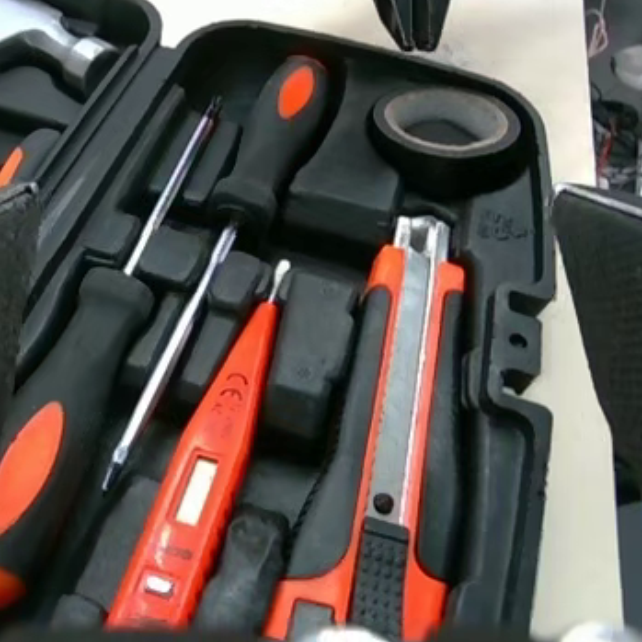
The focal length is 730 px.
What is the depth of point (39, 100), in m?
0.26
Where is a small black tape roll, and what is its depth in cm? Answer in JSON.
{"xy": [451, 140], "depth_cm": 26.3}
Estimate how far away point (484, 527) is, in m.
0.17
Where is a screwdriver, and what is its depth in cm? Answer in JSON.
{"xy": [284, 126], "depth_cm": 25.0}
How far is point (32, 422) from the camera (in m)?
0.18
